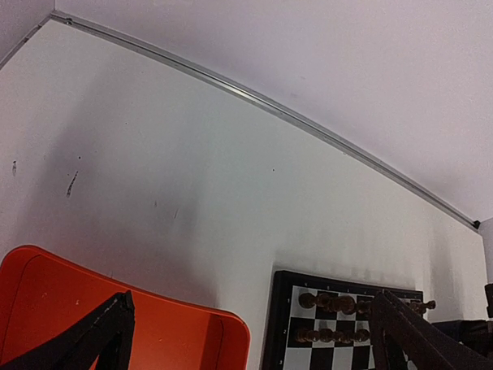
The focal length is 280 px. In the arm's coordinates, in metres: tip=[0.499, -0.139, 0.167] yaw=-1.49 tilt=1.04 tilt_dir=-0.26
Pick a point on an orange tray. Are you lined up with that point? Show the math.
Orange tray: pixel (47, 292)
Going straight down, the gripper lands at: (162, 307)
Offset right in the image: about -0.100 m
Offset up in the image: about -0.005 m, ignoring height (the point only appears above the landing spot because of the viewpoint)
Image right, in the arm's axes = (cos(yaw), sin(yaw)) = (cos(-1.49), sin(-1.49)) = (0.081, -0.997)
Image up, in the arm's axes = (-sin(yaw), cos(yaw)) = (0.997, 0.081)
Move = offset right * image right + offset up * image up = -0.100 * (0.081, -0.997) + (-0.005) * (0.997, 0.081) = (-0.013, 0.099) m
Goal = tip + move = (0.499, -0.139) + (-0.013, 0.099) = (0.486, -0.040) m
Length of the move = sqrt((-0.013)^2 + 0.099^2) = 0.100 m
Lined up (within 0.02 m)? 0.100 >= 0.02, so no
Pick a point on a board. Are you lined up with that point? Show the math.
Board: pixel (284, 353)
Going straight down, the gripper lands at: (162, 307)
Offset right in the image: about 0.117 m
Offset up in the image: about -0.042 m
Image right, in the arm's axes = (cos(yaw), sin(yaw)) = (cos(-1.49), sin(-1.49)) = (0.081, -0.997)
Image up, in the arm's axes = (-sin(yaw), cos(yaw)) = (0.997, 0.081)
Move = offset right * image right + offset up * image up = 0.117 * (0.081, -0.997) + (-0.042) * (0.997, 0.081) = (-0.032, -0.120) m
Goal = tip + move = (0.499, -0.139) + (-0.032, -0.120) = (0.467, -0.259) m
Length of the move = sqrt((-0.032)^2 + (-0.120)^2) = 0.124 m
Lined up (within 0.02 m)? 0.124 >= 0.02, so no
